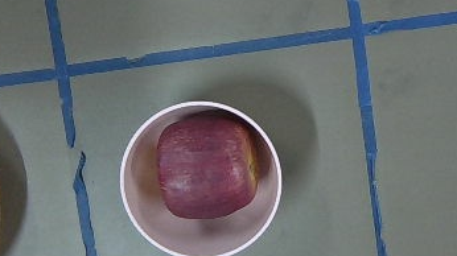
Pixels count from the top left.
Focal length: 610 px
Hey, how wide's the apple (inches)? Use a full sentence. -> The true width of the apple is 2.9 inches.
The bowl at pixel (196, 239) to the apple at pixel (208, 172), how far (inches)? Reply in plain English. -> Straight-line distance, the bowl at pixel (196, 239) to the apple at pixel (208, 172): 2.8 inches.
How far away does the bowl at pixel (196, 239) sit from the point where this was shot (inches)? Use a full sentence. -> The image puts the bowl at pixel (196, 239) at a depth of 19.4 inches.
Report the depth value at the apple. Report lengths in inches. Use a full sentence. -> The apple sits 18.2 inches from the camera.
